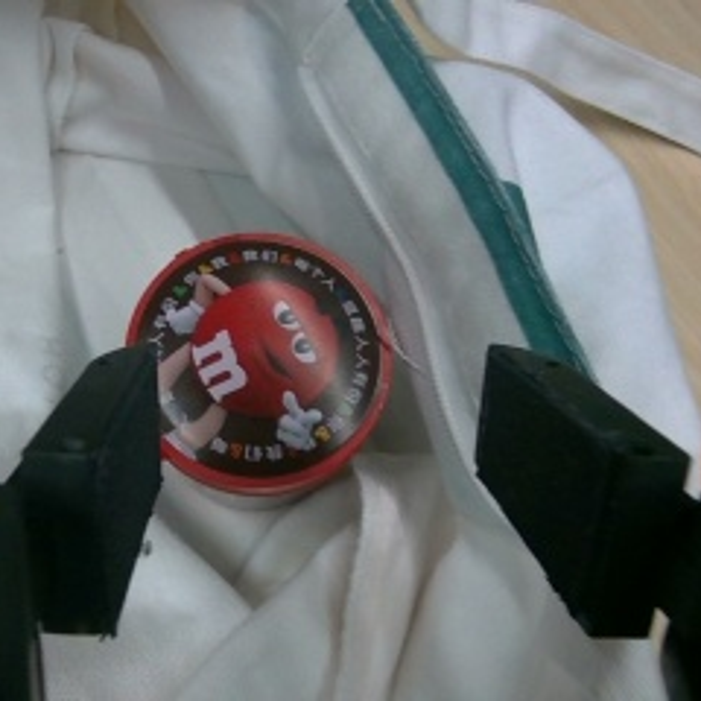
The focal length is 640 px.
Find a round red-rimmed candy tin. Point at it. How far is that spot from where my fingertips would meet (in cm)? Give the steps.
Where the fingertips would meet: at (314, 387), depth ≈ 11.2 cm
Round red-rimmed candy tin: at (258, 316), depth ≈ 15.4 cm
Ahead = object depth - fingertip depth = 15.4 - 11.2 = 4.2 cm
Right of the fingertips ≈ -1.0 cm
Down from the fingertips ≈ -1.4 cm
Distance = √(ahead² + right² + down²) = √(4.2² + (-1.0)² + (-1.4)²) = 4.5 cm
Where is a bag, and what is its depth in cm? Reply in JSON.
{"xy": [13, 144], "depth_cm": 23.0}
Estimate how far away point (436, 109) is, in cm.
15.2
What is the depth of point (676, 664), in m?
0.067
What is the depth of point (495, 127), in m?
0.192
